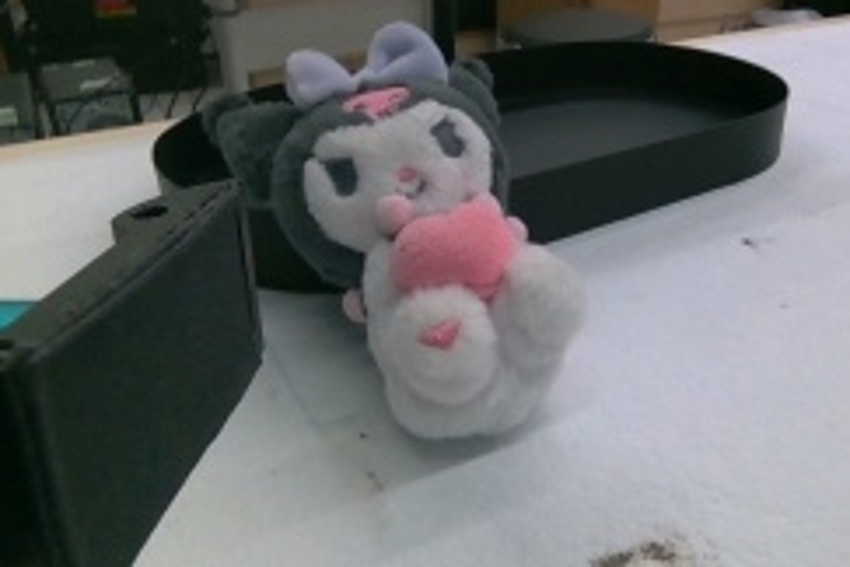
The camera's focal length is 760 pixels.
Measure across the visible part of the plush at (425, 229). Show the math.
Physical size ~ 11.8 cm
Opposite edges: (317, 52), (534, 408)
Size in the image = sqrt((534 - 317)**2 + (408 - 52)**2) = 417 px
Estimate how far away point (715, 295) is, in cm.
25.4
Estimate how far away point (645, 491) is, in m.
0.176
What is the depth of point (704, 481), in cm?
17.9
